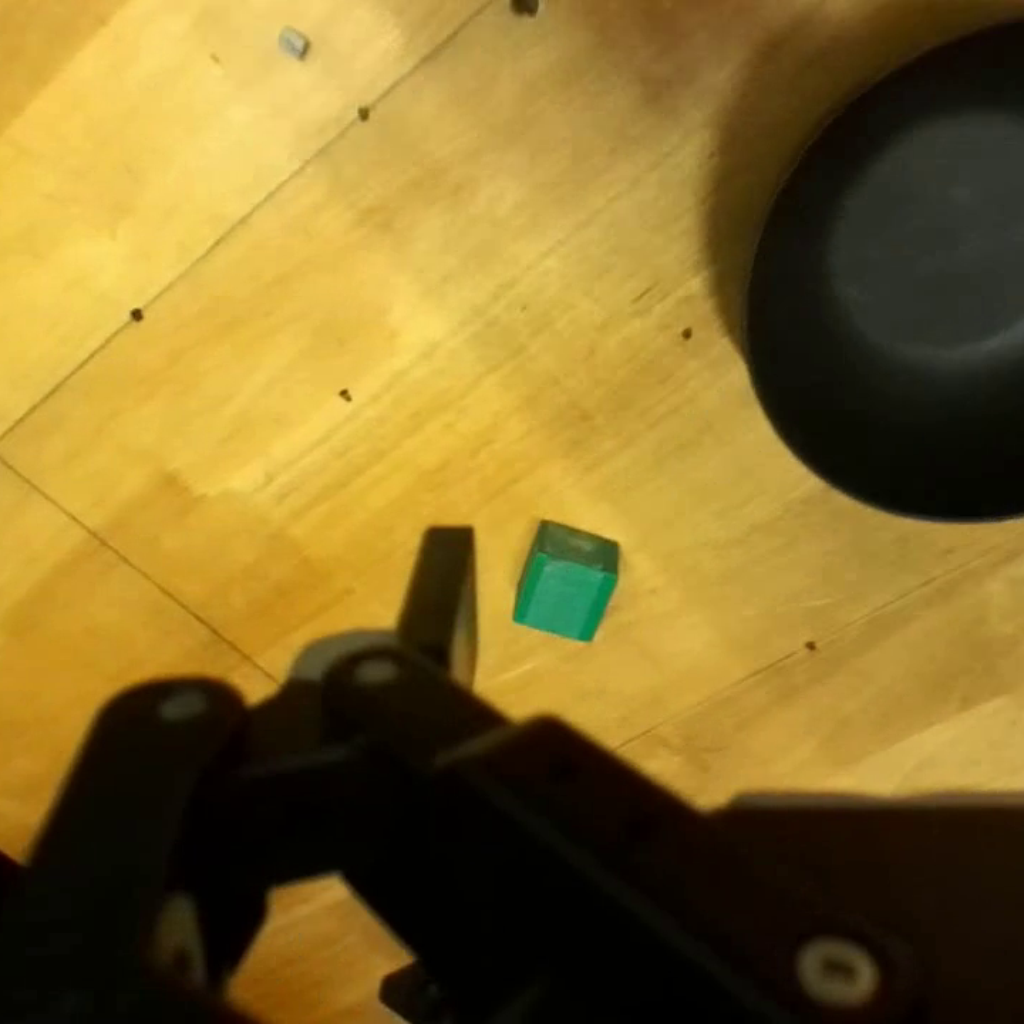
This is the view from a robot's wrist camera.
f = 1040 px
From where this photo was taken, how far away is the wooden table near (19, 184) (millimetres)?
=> 396 mm
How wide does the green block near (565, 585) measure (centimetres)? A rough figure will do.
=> 4 cm
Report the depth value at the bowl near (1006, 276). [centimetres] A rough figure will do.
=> 40 cm
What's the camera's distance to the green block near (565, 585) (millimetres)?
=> 452 mm
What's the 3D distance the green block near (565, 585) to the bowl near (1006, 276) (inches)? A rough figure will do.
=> 9 in
